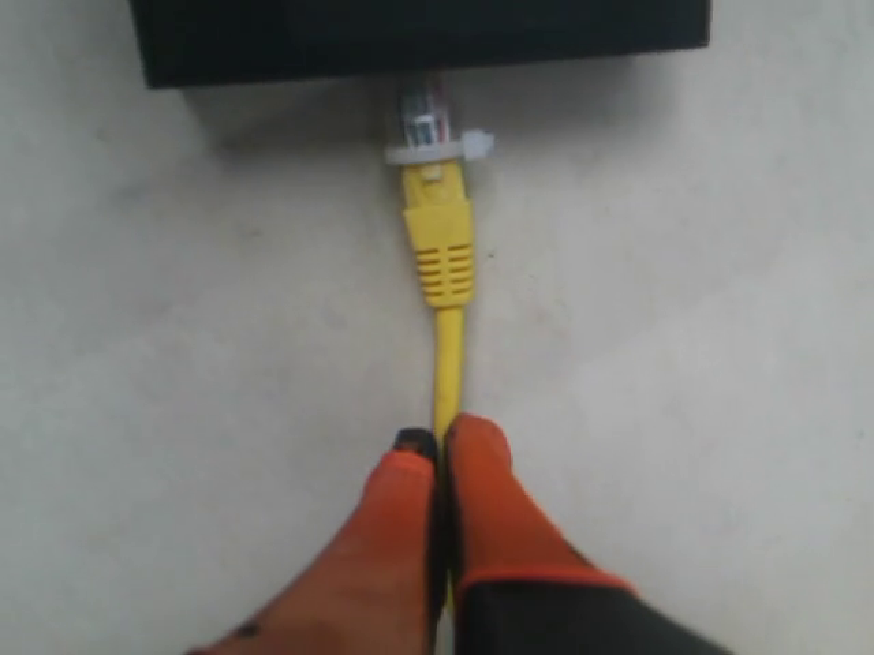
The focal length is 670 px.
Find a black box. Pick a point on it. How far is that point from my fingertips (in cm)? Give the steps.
Where the fingertips would meet: pixel (443, 488), depth ~ 12.0 cm
Black box: pixel (195, 41), depth ~ 9.2 cm
Ahead = object depth - fingertip depth = 9.2 - 12.0 = -2.8 cm
Right of the fingertips ~ -3.4 cm
Down from the fingertips ~ -6.9 cm
Total distance = sqrt(ahead**2 + right**2 + down**2) = sqrt((-2.8)**2 + (-3.4)**2 + (-6.9)**2) = 8.2 cm
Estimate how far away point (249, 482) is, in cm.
13.5
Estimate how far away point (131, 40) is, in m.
0.11
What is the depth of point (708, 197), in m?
0.14
